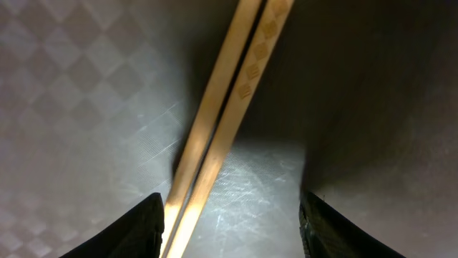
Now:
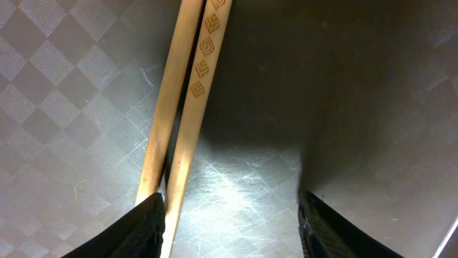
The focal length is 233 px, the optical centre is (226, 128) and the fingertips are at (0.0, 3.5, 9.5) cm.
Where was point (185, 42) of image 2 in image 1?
[238, 45]
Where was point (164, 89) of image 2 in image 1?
[211, 89]
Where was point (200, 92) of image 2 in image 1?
[246, 94]
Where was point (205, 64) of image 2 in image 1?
[256, 68]
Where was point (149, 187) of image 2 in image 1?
[185, 180]
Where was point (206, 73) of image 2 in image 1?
[256, 76]
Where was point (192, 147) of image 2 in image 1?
[227, 147]
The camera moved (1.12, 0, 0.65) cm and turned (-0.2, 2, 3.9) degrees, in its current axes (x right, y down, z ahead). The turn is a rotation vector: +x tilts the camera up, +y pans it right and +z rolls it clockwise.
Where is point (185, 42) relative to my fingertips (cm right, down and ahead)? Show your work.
Same point in image 1: (238, 45)
Lens distortion: small
Without the rotation = (238, 45) rotated by (0.2, -2, -3.9) degrees = (224, 44)
Parallax in x = 224 - 185 = 39 px
Pixels from centre = 224 - 226 = -2 px
Depth = (focal length * move right - pixels from centre * move ahead) / parallax = (233 * 1.12 - (-2) * 0.65) / 39 = (260.96 - (-1.3)) / 39 = 262.26 / 39 = 6.7 cm
Right of the camera = (x - centre x) * depth / focal length = (185 - 226) * 6.7 / 233 = -1.2 cm
Down from the camera = (y - centre y) * depth / focal length = (42 - 128) * 6.7 / 233 = -2.5 cm
Offset = (right, down, depth) - fingertips = (-1.2, -2.5, 6.7) - (0.0, 3.5, 9.5) = (-1.2, -6.0, -2.8) cm
Would closing now pinch that exact spot? no
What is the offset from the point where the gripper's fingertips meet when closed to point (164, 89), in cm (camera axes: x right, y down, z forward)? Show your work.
Same point in image 1: (211, 89)
Lens distortion: small
Without the rotation = (211, 89) rotated by (0.2, -2, -3.9) degrees = (200, 89)
Parallax in x = 200 - 164 = 36 px
Pixels from centre = 200 - 226 = -26 px
Depth = (focal length * move right - pixels from centre * move ahead) / parallax = (233 * 1.12 - (-26) * 0.65) / 36 = (260.96 - (-16.9)) / 36 = 277.86 / 36 = 7.7 cm
Right of the camera = (x - centre x) * depth / focal length = (164 - 226) * 7.7 / 233 = -2.0 cm
Down from the camera = (y - centre y) * depth / focal length = (89 - 128) * 7.7 / 233 = -1.3 cm
Offset = (right, down, depth) - fingertips = (-2.0, -1.3, 7.7) - (0.0, 3.5, 9.5) = (-2.0, -4.8, -1.8) cm
Would closing now pinch that exact spot? no
